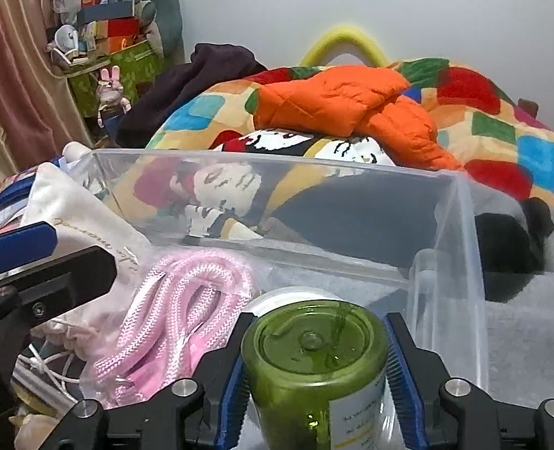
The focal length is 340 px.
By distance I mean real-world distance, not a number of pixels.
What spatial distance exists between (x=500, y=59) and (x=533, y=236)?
55.64 inches

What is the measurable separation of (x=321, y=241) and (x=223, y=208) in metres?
0.07

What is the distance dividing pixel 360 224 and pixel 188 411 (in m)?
0.15

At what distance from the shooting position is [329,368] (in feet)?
0.27

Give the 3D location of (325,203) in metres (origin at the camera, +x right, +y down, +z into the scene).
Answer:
(0.027, -0.012, 0.194)

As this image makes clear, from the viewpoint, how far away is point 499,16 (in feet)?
3.57

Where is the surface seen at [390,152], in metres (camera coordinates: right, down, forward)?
(0.132, -0.087, 0.380)

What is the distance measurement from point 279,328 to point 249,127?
68.0 centimetres

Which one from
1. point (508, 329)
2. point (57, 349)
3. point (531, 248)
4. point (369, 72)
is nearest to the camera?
point (508, 329)

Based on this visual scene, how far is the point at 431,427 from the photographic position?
6.1 centimetres

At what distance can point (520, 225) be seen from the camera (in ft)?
1.10

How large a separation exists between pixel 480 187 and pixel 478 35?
1379 millimetres

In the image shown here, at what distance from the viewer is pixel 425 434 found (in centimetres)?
5.9

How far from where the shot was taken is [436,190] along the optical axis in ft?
0.54

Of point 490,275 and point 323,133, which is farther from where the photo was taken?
point 323,133

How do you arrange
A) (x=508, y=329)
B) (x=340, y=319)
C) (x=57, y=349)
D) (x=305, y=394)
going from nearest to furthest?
(x=305, y=394)
(x=340, y=319)
(x=508, y=329)
(x=57, y=349)

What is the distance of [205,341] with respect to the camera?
16.1 centimetres

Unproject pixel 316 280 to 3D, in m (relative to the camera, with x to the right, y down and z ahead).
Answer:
(0.024, 0.035, 0.209)

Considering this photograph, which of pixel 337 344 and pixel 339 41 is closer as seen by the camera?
pixel 337 344

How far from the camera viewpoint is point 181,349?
0.505ft

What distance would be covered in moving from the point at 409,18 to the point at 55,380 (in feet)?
5.52

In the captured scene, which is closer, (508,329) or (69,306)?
(69,306)

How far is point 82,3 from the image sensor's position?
47.59 inches
